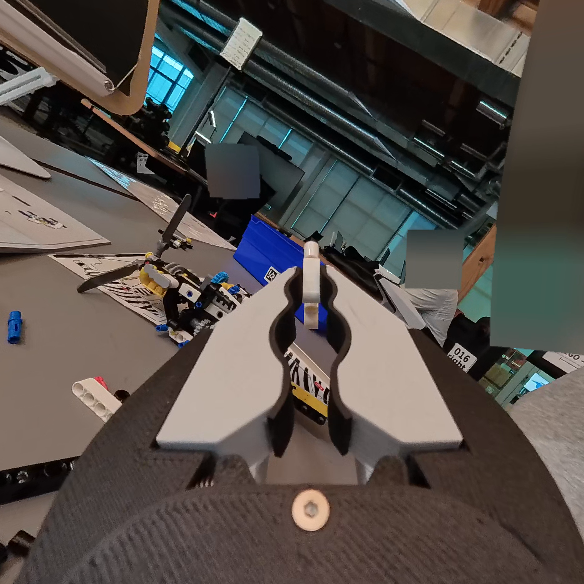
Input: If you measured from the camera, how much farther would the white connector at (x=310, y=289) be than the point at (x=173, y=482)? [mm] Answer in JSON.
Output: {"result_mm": 68}
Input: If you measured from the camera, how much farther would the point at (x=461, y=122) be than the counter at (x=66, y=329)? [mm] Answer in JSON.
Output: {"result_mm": 3574}
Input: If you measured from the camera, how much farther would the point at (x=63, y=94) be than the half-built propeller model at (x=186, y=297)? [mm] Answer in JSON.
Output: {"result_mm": 3628}
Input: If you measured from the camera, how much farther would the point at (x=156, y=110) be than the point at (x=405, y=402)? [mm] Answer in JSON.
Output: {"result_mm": 2327}
